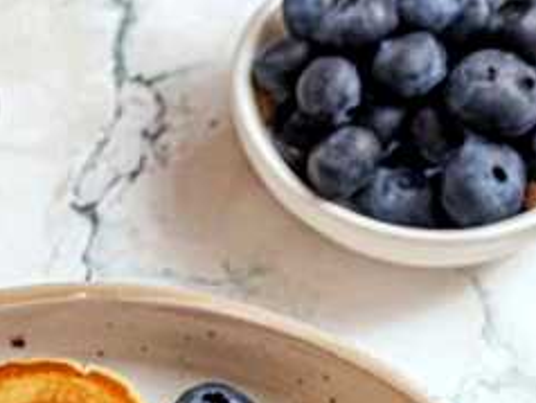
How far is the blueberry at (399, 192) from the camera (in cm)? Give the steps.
Edge pixels: (354, 198), (435, 198)
Real size ≈ 2.1 cm
Size in the image = 435 − 354 = 81 px
Focal length ≈ 2680 px
Distance = focal length × real size / size in the image = 2680 × 2.1 / 81 = 69.5 cm
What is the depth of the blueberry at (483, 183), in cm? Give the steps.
Edge pixels: (475, 137), (475, 228)
Real size ≈ 2.3 cm
Size in the image = 228 − 137 = 91 px
Distance = focal length × real size / size in the image = 2680 × 2.3 / 91 = 67.7 cm
